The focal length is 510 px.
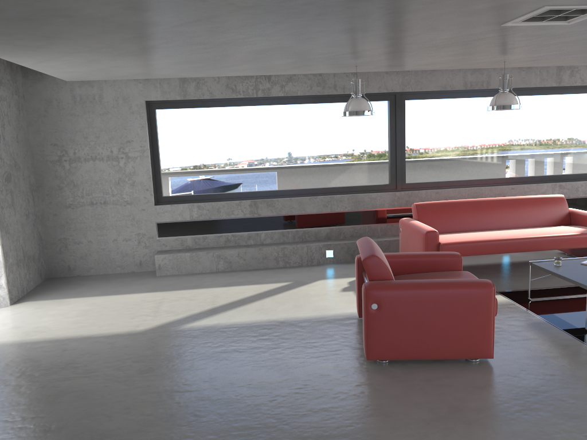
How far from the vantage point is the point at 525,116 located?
7.96m

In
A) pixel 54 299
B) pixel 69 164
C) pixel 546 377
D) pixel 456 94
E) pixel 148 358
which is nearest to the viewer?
pixel 546 377

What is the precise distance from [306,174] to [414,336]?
4063 mm

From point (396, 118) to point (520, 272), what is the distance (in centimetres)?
283

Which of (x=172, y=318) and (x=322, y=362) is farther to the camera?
(x=172, y=318)

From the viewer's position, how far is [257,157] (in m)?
7.59

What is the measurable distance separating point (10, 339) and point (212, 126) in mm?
3869

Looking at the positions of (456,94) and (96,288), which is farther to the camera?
(456,94)

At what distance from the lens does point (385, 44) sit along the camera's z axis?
4.49 m

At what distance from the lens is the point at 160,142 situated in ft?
24.3

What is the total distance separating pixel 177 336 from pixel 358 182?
3.97 metres

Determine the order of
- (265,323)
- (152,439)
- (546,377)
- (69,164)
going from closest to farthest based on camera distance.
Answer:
(152,439), (546,377), (265,323), (69,164)

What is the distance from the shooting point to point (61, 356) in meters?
4.61

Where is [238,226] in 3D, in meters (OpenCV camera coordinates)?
(-0.82, 0.10, 7.57)

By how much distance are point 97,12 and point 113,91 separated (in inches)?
171

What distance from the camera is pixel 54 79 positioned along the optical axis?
6970 millimetres

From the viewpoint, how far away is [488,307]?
400 cm

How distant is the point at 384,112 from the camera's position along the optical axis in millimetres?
7701

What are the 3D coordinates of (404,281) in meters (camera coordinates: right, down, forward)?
(0.90, 0.50, 4.12)

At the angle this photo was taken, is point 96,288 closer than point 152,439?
No

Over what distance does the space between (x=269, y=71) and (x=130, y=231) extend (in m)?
3.18

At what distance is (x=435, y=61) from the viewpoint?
5.71m

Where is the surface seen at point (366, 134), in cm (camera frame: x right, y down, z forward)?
(110, -130, 772)
